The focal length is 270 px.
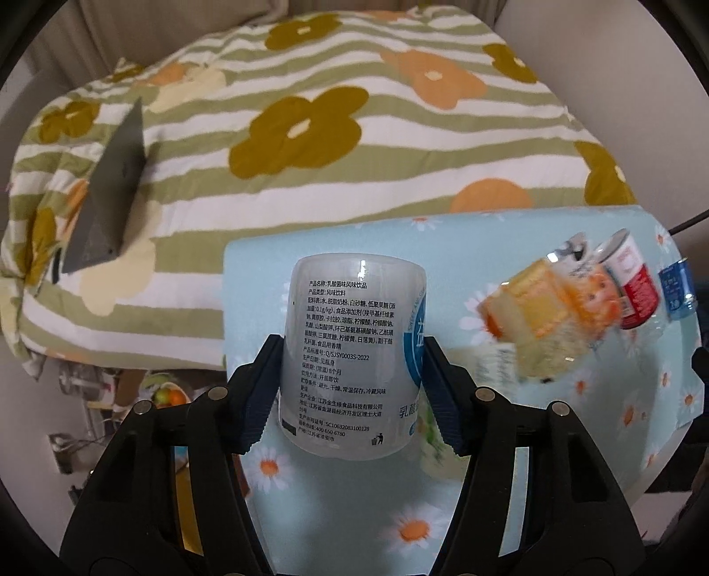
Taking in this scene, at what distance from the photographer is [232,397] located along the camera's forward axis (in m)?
0.070

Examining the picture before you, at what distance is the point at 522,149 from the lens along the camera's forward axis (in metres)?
0.412

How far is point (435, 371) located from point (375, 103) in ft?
1.746

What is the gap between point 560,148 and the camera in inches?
15.45

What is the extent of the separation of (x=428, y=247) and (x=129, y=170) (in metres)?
0.607

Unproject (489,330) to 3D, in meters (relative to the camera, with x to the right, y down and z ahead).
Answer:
(0.111, 0.047, 0.197)

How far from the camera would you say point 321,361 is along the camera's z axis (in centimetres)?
8.3

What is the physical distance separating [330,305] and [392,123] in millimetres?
478

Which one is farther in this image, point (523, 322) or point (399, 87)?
point (399, 87)

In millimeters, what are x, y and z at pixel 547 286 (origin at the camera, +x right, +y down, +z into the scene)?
(129, 10, 147)

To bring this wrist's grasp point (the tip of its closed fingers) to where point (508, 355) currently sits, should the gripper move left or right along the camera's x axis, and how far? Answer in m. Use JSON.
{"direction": "right", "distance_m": 0.091}

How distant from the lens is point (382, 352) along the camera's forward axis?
82 mm

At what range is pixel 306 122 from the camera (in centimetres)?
48.5

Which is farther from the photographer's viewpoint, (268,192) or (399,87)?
(399,87)

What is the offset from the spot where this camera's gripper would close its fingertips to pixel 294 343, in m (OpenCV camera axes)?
(-0.019, -0.010, -0.040)

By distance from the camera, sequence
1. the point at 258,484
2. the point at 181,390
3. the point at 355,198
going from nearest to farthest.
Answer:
the point at 258,484
the point at 355,198
the point at 181,390

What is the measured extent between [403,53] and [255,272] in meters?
0.747

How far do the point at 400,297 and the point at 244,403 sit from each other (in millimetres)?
59

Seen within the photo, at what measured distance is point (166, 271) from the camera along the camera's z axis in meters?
0.407

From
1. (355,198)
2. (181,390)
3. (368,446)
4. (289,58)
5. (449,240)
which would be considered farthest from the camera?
(181,390)

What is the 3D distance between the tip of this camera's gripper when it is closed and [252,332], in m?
0.098

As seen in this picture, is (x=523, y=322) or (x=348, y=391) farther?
(x=523, y=322)

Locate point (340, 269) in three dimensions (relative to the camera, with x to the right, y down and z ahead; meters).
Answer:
(-0.004, -0.001, 0.087)

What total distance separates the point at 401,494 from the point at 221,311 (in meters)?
0.405

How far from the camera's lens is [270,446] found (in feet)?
0.545

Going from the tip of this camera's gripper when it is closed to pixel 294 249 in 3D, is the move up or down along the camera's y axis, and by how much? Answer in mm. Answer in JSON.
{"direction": "up", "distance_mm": 53}

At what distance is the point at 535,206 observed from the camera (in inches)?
14.45
